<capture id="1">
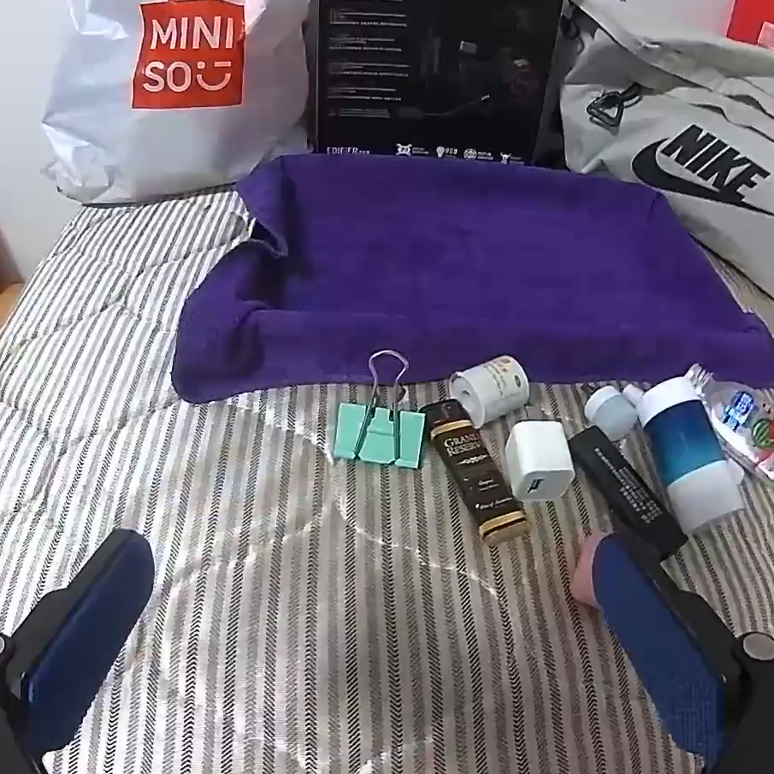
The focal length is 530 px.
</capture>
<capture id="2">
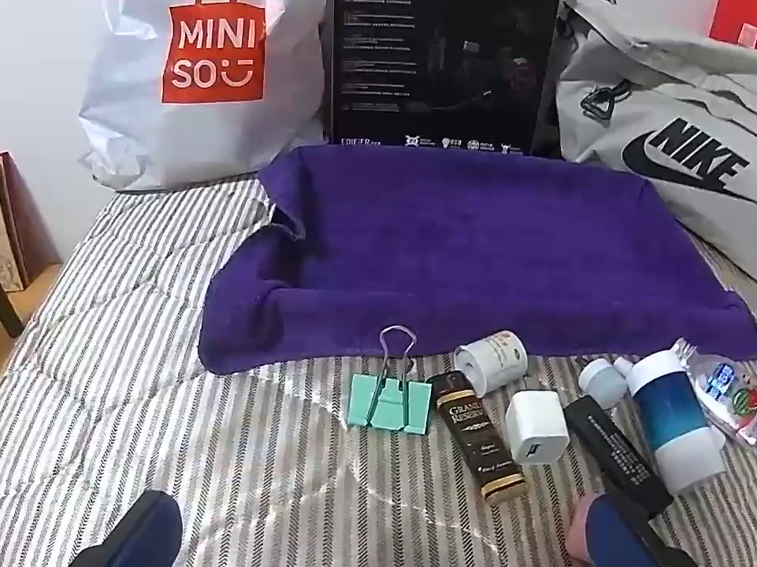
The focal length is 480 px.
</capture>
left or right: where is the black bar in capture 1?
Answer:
Right
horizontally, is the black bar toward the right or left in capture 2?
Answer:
Right
